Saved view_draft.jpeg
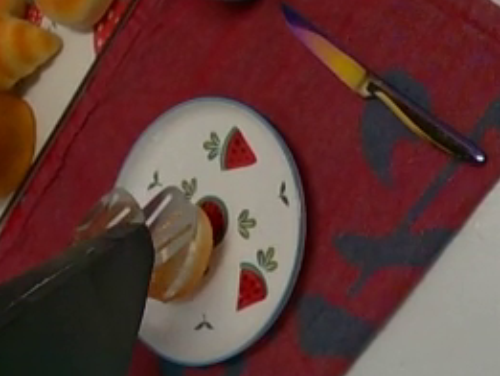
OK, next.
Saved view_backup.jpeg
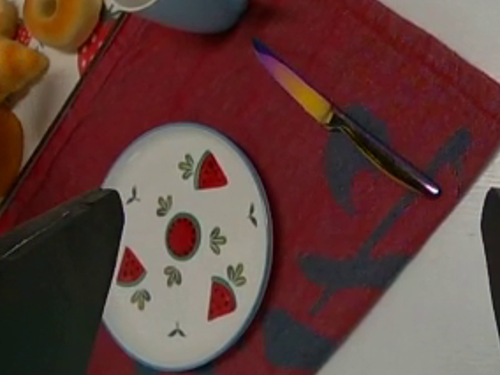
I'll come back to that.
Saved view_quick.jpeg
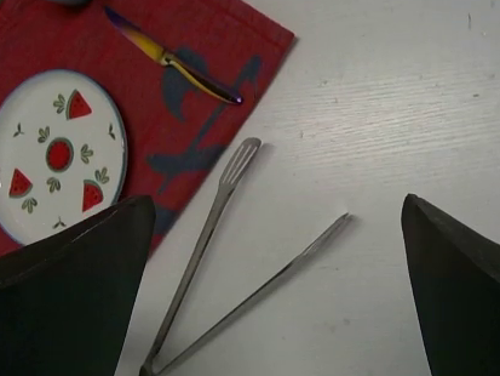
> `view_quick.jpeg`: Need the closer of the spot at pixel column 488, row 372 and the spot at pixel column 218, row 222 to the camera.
the spot at pixel column 488, row 372
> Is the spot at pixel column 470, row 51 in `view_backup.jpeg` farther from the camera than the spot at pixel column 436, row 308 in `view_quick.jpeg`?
yes
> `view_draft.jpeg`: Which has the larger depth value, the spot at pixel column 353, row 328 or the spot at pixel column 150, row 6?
the spot at pixel column 150, row 6
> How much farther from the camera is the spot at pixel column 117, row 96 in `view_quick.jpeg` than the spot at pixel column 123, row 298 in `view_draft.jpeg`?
403 mm
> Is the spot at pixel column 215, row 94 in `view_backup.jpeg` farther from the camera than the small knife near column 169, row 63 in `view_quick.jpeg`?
yes
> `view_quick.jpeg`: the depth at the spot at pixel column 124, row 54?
540 mm
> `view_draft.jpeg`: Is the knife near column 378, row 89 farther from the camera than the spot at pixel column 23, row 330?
yes
